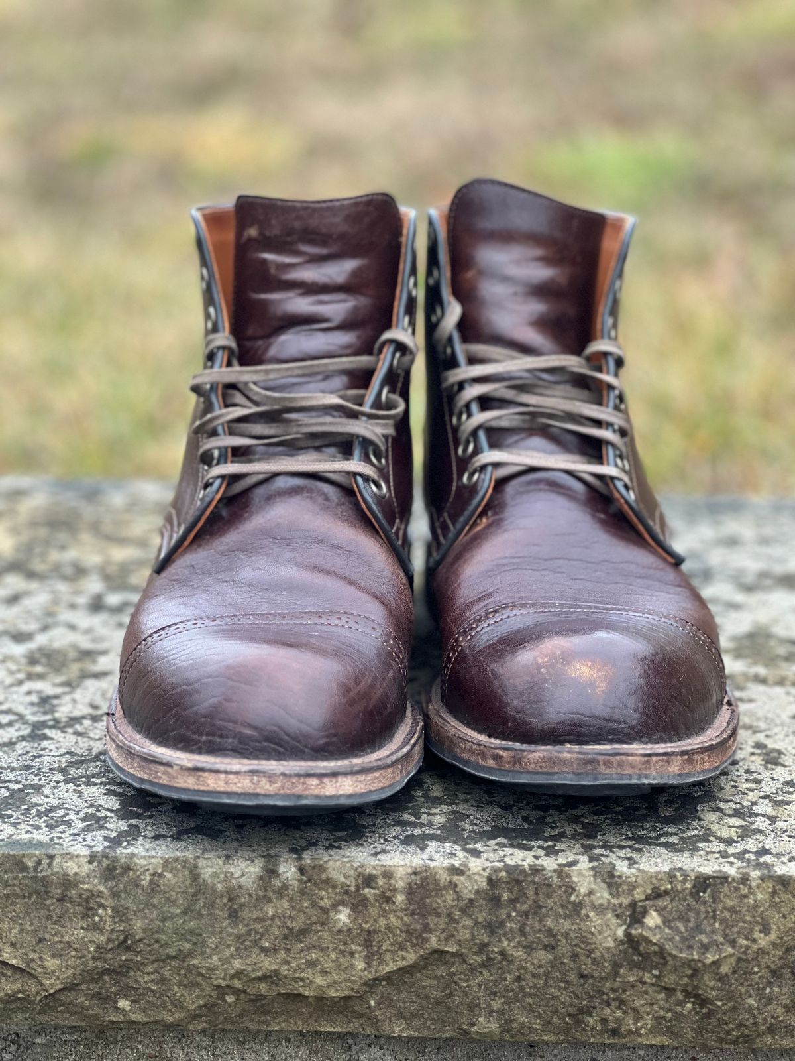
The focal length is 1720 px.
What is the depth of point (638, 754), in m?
0.554
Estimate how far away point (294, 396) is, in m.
0.660
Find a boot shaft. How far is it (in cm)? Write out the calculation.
Pixel: (530, 317)
Edge pixels: (485, 512), (514, 187)
Apparent size = sqrt((514 - 485)**2 + (512 - 187)**2) = 326 px
Real size ~ 13.3 cm
Depth = focal length * real size / apparent size = 1720 * 13.3 / 326 = 70.2 cm
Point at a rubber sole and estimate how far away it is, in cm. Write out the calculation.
Pixel: (584, 758)
Edge pixels: (429, 746), (731, 761)
Apparent size = sqrt((731 - 429)**2 + (761 - 746)**2) = 302 px
Real size ~ 9.8 cm
Depth = focal length * real size / apparent size = 1720 * 9.8 / 302 = 55.8 cm
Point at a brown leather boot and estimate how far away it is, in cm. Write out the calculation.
Pixel: (285, 526)
Edge pixels: (252, 806), (323, 204)
Apparent size = sqrt((323 - 252)**2 + (806 - 204)**2) = 606 px
Real size ~ 22.3 cm
Depth = focal length * real size / apparent size = 1720 * 22.3 / 606 = 63.3 cm
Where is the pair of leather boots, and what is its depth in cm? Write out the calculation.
Pixel: (336, 520)
Edge pixels: (404, 783), (408, 210)
Apparent size = sqrt((408 - 404)**2 + (783 - 210)**2) = 573 px
Real size ~ 21.4 cm
Depth = focal length * real size / apparent size = 1720 * 21.4 / 573 = 64.2 cm
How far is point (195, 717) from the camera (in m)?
0.545
